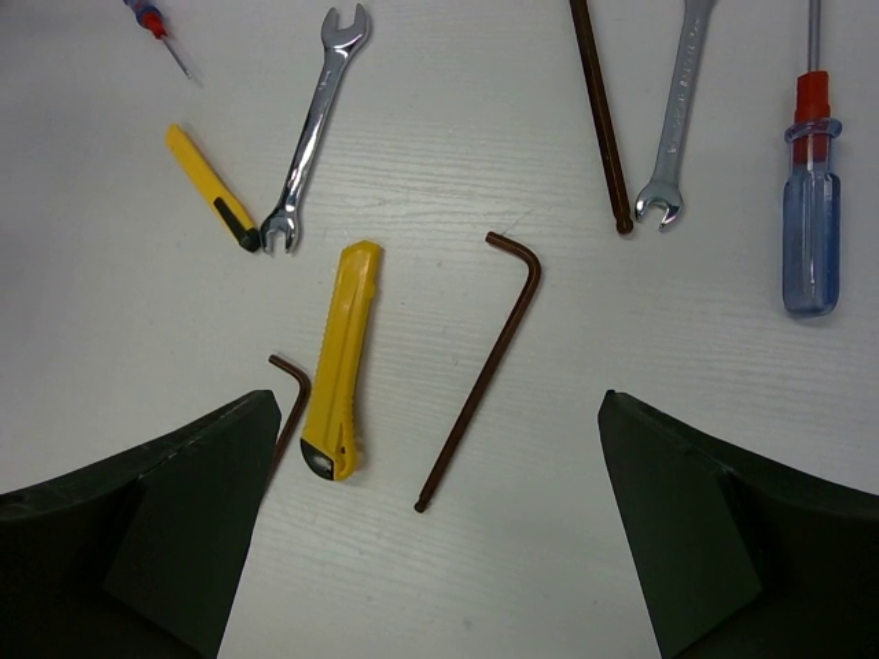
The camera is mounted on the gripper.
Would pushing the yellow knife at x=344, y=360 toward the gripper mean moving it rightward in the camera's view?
Yes
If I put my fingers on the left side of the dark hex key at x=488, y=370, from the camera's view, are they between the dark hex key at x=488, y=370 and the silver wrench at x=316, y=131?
Yes
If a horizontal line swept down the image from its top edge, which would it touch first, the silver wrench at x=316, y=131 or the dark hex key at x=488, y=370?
The silver wrench
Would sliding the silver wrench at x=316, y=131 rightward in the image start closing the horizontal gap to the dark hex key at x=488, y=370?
Yes
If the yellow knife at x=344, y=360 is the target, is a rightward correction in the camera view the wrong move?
Yes
